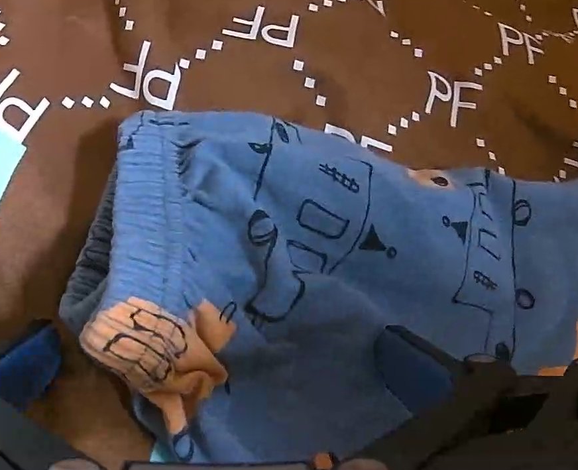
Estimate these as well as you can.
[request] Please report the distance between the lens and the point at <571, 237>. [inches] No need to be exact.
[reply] 8 inches
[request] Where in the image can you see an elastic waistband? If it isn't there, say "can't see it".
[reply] <147, 227>
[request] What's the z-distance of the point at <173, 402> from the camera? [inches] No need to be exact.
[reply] 5 inches
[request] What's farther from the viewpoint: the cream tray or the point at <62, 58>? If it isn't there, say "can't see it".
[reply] can't see it
